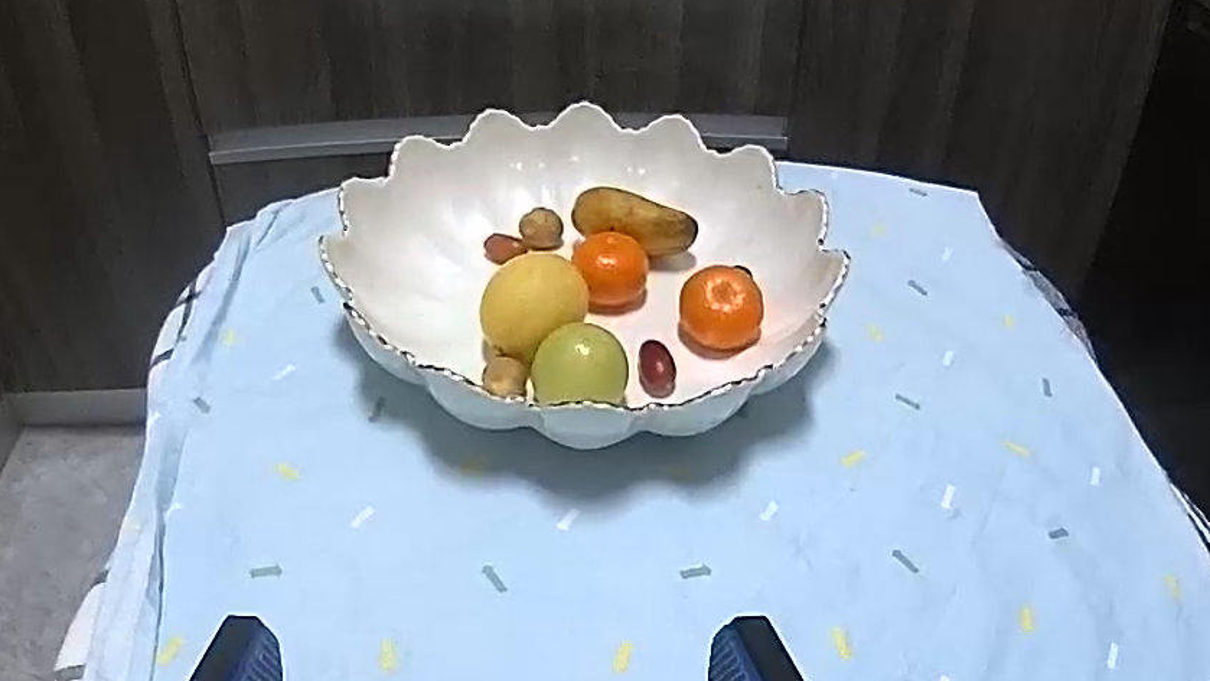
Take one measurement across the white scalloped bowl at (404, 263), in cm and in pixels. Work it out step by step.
Real size ≈ 27.2 cm
Edges: (325, 238), (825, 310)
Size in the image = √((825 - 325)² + (310 - 238)²) = 505 px
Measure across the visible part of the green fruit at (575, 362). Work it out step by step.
Real size ≈ 4.6 cm
Edges: (534, 362), (628, 362)
Size in the image = 628 - 534 = 94 px
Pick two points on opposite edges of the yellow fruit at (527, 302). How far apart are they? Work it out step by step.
Real size ≈ 5.8 cm
Edges: (485, 336), (573, 266)
Size in the image = √((573 - 485)² + (336 - 266)²) = 112 px
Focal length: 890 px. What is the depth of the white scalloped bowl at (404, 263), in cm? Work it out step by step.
Depth = focal length · real size / size in the image = 890 · 27.2 / 505 = 47.9 cm
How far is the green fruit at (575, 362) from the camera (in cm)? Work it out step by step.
Depth = focal length · real size / size in the image = 890 · 4.6 / 94 = 43.6 cm
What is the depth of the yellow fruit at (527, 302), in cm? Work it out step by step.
Depth = focal length · real size / size in the image = 890 · 5.8 / 112 = 46.1 cm
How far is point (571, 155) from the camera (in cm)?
57.1
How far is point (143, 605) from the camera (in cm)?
37.1
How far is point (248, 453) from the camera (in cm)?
44.0
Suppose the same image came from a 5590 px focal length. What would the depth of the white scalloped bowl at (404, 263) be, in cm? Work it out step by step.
Depth = focal length · real size / size in the image = 5590 · 27.2 / 505 = 301.1 cm
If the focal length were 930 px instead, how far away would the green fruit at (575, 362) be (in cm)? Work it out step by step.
Depth = focal length · real size / size in the image = 930 · 4.6 / 94 = 45.5 cm
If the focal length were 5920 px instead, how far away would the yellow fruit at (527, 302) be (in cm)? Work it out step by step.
Depth = focal length · real size / size in the image = 5920 · 5.8 / 112 = 306.6 cm
